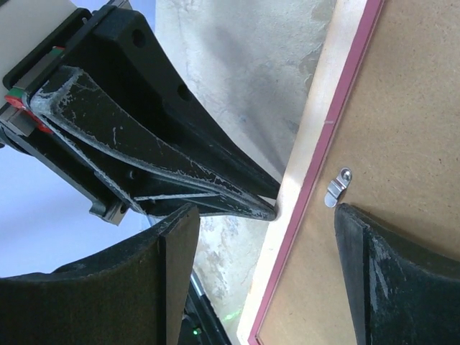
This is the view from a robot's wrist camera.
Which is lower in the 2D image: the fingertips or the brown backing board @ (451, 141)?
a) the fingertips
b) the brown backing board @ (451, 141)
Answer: a
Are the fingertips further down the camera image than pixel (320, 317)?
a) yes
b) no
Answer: b
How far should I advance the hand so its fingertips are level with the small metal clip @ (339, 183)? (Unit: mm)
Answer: 11 millimetres
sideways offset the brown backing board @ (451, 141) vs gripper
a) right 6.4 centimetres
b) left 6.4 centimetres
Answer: a
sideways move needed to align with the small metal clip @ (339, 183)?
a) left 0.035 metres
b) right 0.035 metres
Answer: b
